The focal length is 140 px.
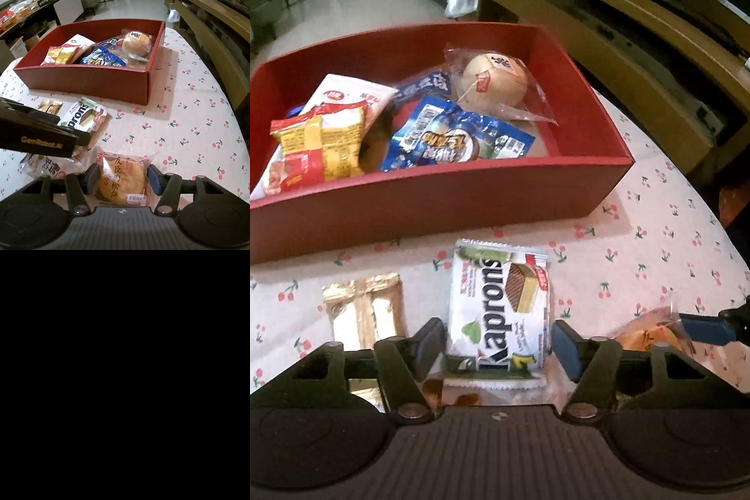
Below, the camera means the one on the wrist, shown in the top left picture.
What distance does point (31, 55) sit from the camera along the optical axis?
25.4cm

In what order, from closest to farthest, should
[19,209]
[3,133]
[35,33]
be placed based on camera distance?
[19,209]
[3,133]
[35,33]

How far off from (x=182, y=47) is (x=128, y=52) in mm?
152

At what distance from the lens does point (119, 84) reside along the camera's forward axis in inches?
7.52

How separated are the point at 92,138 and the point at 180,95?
15.5cm

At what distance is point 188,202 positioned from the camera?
0.467 ft

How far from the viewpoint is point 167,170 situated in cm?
16.9

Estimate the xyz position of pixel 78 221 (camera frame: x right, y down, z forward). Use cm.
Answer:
(-1.8, 3.8, 4.5)

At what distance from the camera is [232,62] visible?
0.199 meters

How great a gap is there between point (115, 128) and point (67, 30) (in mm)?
318

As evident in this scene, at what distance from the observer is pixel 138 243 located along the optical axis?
3.5 centimetres

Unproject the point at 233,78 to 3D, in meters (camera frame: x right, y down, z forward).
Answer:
(0.203, -0.091, 0.202)

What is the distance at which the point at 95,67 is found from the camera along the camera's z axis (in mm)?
172

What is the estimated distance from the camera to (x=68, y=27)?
298mm

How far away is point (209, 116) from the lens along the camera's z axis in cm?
19.9

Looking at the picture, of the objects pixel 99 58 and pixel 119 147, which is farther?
pixel 99 58

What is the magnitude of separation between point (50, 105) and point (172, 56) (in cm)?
26.6

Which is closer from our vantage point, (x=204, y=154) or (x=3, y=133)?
(x=3, y=133)

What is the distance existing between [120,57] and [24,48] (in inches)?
28.48

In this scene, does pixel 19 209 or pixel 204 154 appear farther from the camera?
pixel 204 154

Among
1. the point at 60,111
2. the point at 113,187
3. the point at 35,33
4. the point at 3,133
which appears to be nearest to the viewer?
the point at 3,133

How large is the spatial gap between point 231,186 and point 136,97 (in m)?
0.188

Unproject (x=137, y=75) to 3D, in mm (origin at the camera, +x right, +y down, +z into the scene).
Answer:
(15, -59, 166)
